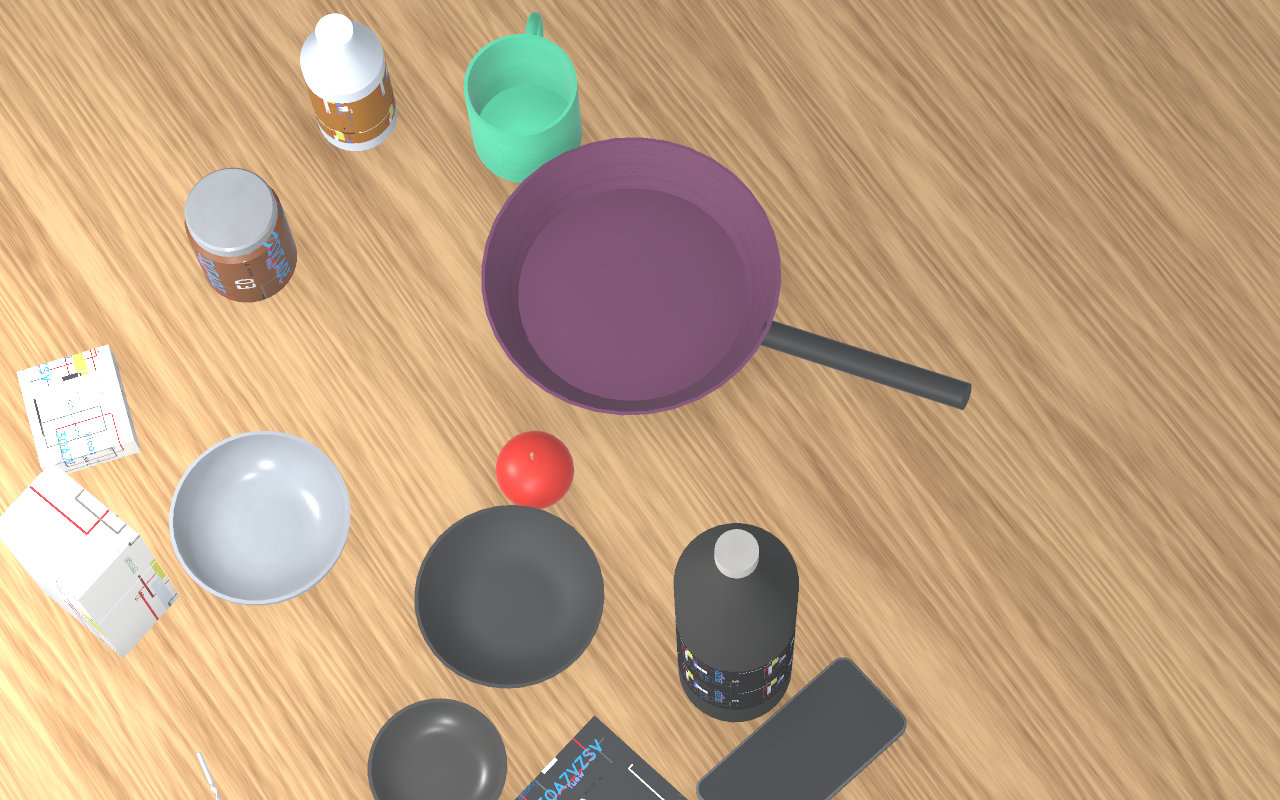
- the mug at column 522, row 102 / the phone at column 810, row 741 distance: 59 centimetres
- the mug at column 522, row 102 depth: 240 centimetres
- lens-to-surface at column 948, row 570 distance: 226 centimetres
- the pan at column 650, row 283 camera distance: 234 centimetres
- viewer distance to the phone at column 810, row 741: 221 centimetres
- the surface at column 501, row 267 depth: 233 centimetres
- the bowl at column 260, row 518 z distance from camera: 228 centimetres
